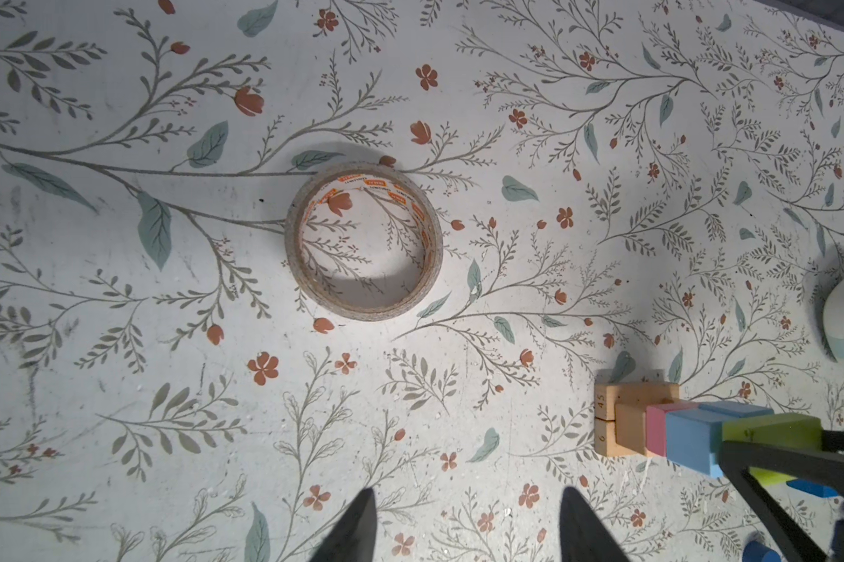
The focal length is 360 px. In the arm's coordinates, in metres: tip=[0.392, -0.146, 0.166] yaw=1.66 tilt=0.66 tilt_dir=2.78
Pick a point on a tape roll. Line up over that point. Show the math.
Tape roll: pixel (367, 182)
Spot straight below the gripper: (387, 415)
Error right in the image ≈ -0.018 m
Error up in the image ≈ 0.138 m
Image right, in the arm's axes = (cos(yaw), sin(yaw)) = (cos(1.66), sin(1.66)) = (-0.089, 0.996)
Image up, in the arm's axes = (-sin(yaw), cos(yaw)) = (-0.996, -0.089)
Move = error right * image right + error up * image up = -0.018 * (-0.089, 0.996) + 0.138 * (-0.996, -0.089) = (-0.136, -0.030) m
Goal = tip + move = (0.392, -0.146) + (-0.136, -0.030) = (0.256, -0.176) m
Length of the move = sqrt((-0.136)^2 + (-0.030)^2) = 0.139 m
Lined up already (within 0.02 m)? 0.139 >= 0.02, so no
